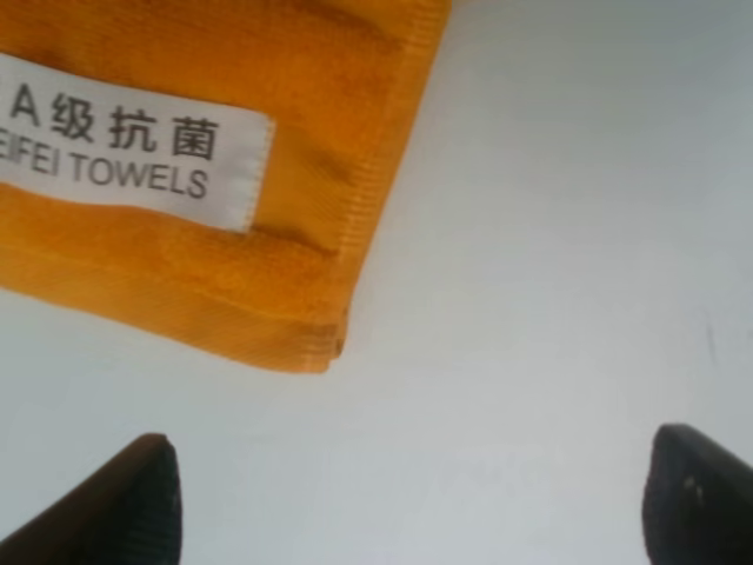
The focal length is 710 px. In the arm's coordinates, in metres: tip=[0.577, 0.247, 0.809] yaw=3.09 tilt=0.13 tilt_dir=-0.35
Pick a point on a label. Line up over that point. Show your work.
Label: at (131, 146)
Going straight down, the gripper lands at: (424, 319)
Gap right in the picture: about -0.064 m
Gap up in the picture: about 0.046 m
Picture right, in the arm's axes = (cos(yaw), sin(yaw)) = (cos(3.09), sin(3.09)) = (-0.999, 0.052)
Picture up, in the arm's axes = (-sin(yaw), cos(yaw)) = (-0.052, -0.999)
Move = gap right * picture right + gap up * picture up = -0.064 * (-0.999, 0.052) + 0.046 * (-0.052, -0.999) = (0.062, -0.049) m
New position = tip + move = (0.577, 0.247) + (0.062, -0.049) = (0.639, 0.198) m
Length of the move = sqrt(0.062^2 + (-0.049)^2) = 0.079 m
Lined up before moving (within 0.02 m)? 0.079 >= 0.02, so no
